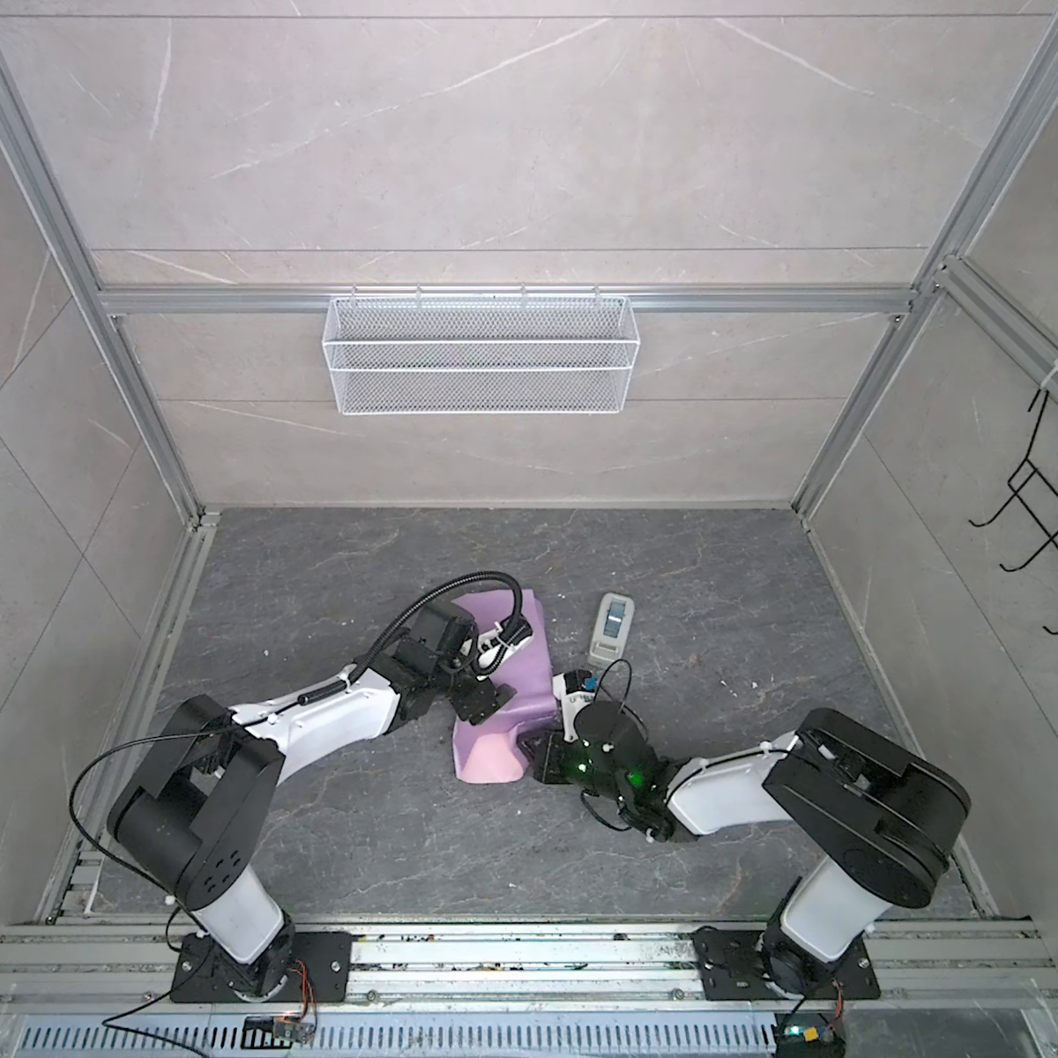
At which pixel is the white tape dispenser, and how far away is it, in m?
(611, 630), 1.009 m
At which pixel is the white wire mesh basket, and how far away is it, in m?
(581, 361), 0.901 m
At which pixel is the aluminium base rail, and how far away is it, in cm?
(415, 987), 74.1 cm
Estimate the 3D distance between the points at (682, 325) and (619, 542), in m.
0.382
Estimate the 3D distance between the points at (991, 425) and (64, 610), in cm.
127.7
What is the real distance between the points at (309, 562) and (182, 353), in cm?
39.1
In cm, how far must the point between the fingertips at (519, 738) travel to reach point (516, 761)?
3.2
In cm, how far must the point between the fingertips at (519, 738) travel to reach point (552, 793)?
8.5
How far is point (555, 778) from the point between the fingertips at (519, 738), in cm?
10.6
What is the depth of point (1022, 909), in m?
0.802
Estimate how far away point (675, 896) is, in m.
0.806
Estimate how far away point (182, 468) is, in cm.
118.2
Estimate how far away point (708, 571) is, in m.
1.139
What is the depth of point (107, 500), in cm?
100.5
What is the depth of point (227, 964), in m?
0.690
